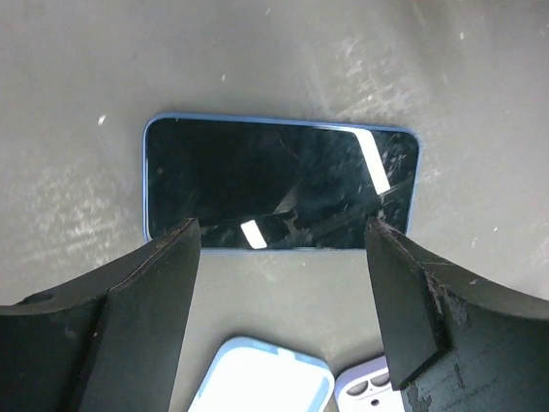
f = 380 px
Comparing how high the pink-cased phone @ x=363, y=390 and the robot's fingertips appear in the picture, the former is lower.
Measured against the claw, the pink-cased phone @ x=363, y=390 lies right.
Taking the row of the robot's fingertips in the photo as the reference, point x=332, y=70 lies above it.
